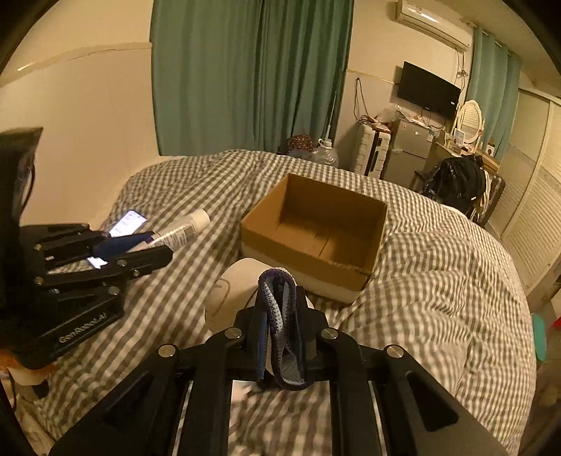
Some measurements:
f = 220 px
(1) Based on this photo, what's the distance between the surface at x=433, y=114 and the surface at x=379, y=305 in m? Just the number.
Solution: 2.442
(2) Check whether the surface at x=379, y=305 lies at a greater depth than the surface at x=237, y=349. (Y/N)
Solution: Y.
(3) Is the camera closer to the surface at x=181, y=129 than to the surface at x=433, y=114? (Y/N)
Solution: Y.
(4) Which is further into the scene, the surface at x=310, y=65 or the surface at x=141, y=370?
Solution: surface at x=310, y=65
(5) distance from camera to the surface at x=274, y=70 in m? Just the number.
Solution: 1.804
